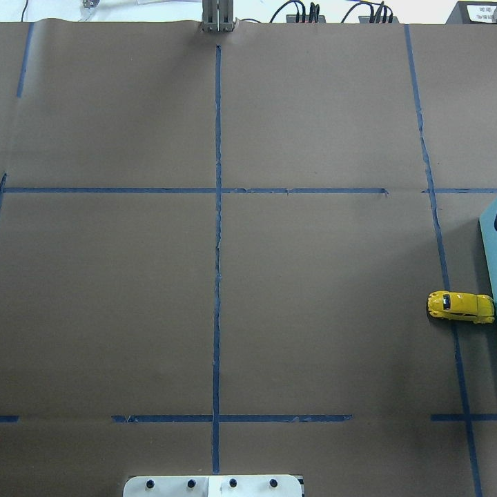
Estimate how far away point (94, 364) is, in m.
0.789
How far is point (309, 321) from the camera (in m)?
0.814
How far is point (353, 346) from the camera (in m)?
0.797
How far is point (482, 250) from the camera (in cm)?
85.7
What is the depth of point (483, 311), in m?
0.794
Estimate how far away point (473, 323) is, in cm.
81.1
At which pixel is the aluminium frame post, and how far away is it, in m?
(217, 15), 0.990 m
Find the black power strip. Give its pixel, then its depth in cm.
(386, 15), 112.8 cm
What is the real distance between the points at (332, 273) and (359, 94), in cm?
38.7
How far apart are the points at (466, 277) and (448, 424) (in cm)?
25.1
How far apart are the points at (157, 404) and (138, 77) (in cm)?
64.0
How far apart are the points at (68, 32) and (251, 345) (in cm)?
76.1
